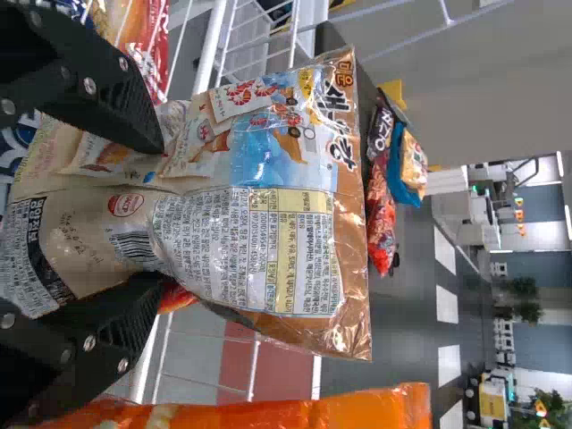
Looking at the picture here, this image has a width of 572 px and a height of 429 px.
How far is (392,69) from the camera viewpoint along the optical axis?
1.423 meters

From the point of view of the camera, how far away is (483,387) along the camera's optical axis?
20.907 feet

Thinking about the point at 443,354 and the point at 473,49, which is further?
the point at 443,354

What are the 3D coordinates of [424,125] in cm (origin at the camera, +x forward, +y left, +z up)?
(162.2, -61.9, 40.3)

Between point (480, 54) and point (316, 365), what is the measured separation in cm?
191.4

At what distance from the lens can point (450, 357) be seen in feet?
18.673

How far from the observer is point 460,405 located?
5912 mm

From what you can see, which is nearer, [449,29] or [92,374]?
[92,374]

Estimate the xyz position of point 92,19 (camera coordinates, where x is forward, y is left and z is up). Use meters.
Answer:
(0.266, 0.150, 0.148)

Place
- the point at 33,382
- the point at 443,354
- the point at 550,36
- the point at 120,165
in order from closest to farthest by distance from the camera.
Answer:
the point at 33,382
the point at 120,165
the point at 550,36
the point at 443,354

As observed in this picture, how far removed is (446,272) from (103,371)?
6.684 meters

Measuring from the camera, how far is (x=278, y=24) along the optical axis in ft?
6.673

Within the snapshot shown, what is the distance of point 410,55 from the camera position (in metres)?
1.363

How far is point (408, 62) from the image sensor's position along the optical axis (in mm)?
1380

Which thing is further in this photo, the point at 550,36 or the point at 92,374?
the point at 550,36

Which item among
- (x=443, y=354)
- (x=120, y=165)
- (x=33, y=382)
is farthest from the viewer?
(x=443, y=354)

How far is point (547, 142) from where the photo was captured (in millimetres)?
1624

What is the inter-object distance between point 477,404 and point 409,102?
679.9cm

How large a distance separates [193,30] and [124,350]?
1.755 metres

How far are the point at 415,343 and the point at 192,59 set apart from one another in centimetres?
401.1

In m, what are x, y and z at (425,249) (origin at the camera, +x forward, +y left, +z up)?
(5.172, -1.999, -0.551)

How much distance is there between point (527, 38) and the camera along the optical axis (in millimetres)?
1172

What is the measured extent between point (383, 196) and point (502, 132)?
2.913 ft
